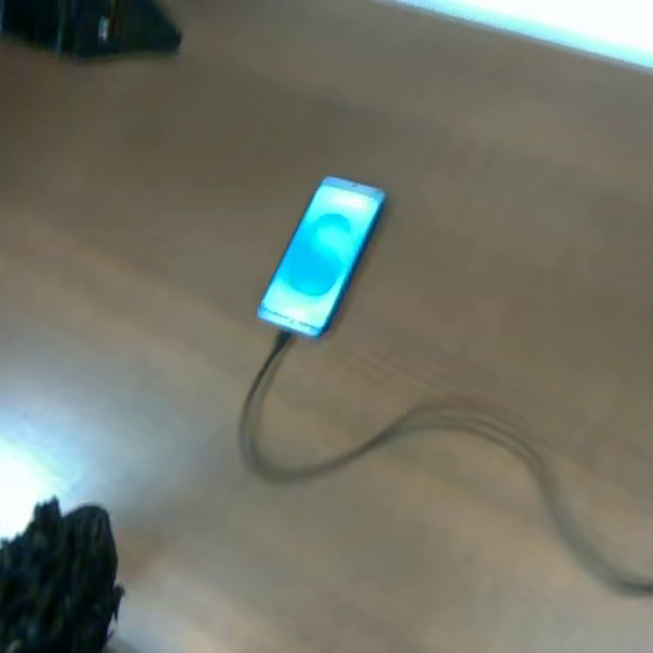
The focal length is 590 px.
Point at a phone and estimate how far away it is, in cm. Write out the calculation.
Position in the image: (323, 253)
Endpoints: (288, 328), (356, 184)
Size in pixels = √((356 − 288)² + (328 − 184)²) = 159 px
Physical size ≈ 16.8 cm
Depth = focal length × physical size / size in pixels = 590 × 16.8 / 159 = 62.3 cm
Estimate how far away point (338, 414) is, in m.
0.547
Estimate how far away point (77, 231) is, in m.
0.667
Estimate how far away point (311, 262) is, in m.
0.595
